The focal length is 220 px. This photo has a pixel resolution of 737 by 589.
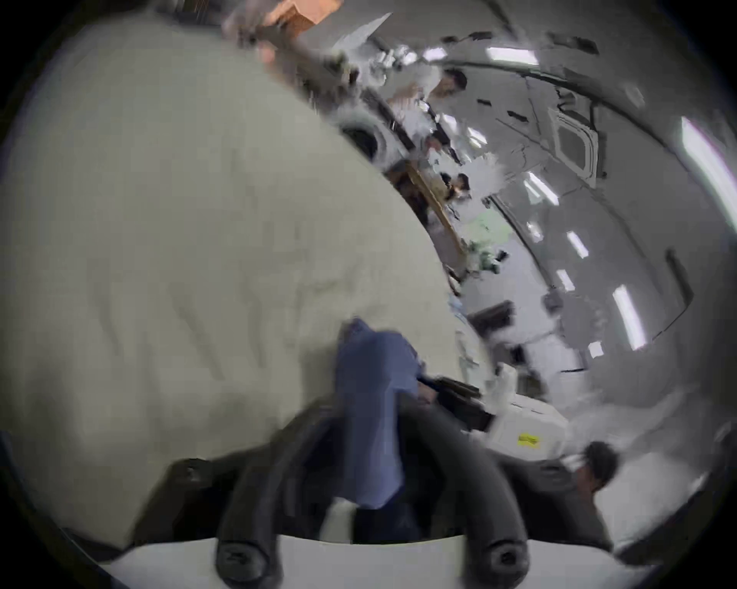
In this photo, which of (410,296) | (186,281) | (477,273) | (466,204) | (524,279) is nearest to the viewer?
(186,281)

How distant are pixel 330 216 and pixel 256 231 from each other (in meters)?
0.157

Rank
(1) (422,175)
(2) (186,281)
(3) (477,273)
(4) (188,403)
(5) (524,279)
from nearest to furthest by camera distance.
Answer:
1. (4) (188,403)
2. (2) (186,281)
3. (1) (422,175)
4. (3) (477,273)
5. (5) (524,279)

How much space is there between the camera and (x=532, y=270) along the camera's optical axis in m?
5.076

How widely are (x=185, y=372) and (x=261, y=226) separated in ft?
0.491

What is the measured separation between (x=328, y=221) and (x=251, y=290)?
189mm

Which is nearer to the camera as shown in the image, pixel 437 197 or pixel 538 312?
pixel 437 197

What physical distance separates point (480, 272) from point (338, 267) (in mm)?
4301

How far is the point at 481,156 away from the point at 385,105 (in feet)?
22.009

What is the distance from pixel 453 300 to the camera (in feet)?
3.315

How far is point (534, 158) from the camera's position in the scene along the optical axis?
485.8 cm

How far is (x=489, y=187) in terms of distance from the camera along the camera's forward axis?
19.368 ft

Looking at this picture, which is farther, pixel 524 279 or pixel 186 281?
pixel 524 279

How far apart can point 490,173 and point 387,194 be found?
687.5 cm

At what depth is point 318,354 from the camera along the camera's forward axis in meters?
0.190

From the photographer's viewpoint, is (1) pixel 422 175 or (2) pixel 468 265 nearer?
(1) pixel 422 175

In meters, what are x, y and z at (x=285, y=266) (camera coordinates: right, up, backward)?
(-0.080, 0.028, -0.199)

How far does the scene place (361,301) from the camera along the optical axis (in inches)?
11.56

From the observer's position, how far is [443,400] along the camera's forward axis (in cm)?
24.7

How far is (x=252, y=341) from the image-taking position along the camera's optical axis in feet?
0.452

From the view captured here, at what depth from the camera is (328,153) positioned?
0.474m

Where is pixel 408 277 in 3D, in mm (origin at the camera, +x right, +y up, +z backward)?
(96, 42, -526)

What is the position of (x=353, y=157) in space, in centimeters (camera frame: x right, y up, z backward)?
(-5.6, 50.8, -70.4)
